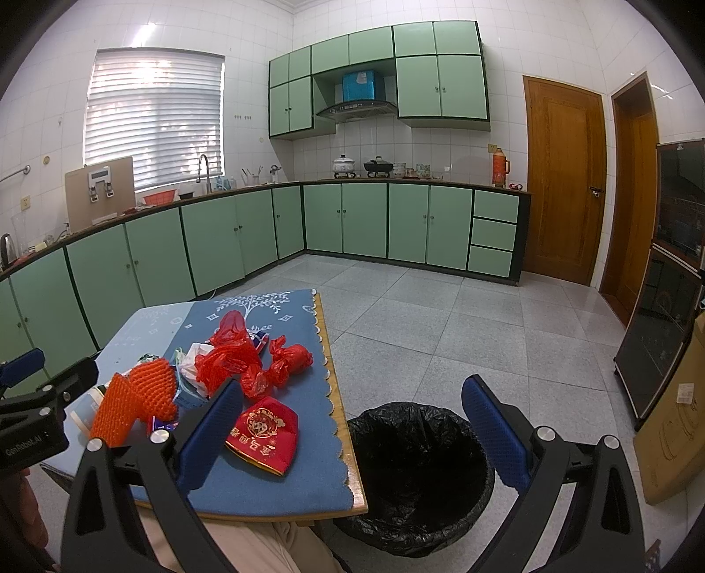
The depth of the black-lined bin @ (419, 476) is 58 cm.
In camera coordinates, point (502, 140) has a depth of 196 cm.
distance from the black-lined bin @ (419, 476) to point (502, 140) is roughly 272 cm
In this image, the depth of point (316, 194) is roughly 257 cm.
The z-distance from the camera to point (172, 296) is 161 cm.
